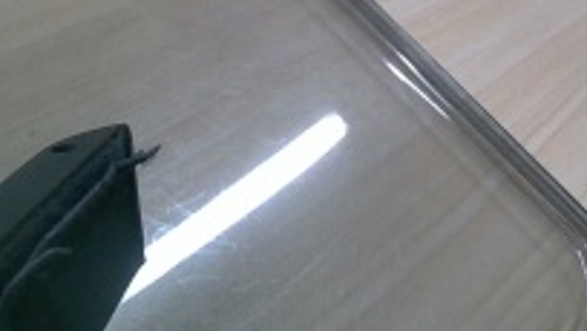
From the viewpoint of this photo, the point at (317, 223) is 15.8 cm away.
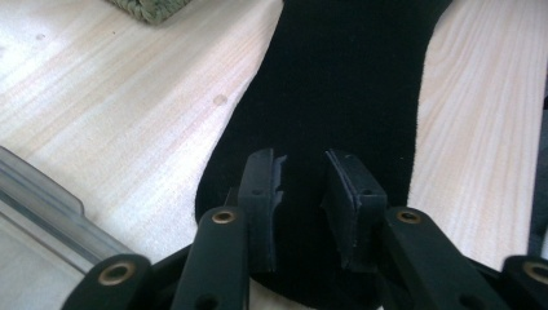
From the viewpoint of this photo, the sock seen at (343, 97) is 12.5 cm away.
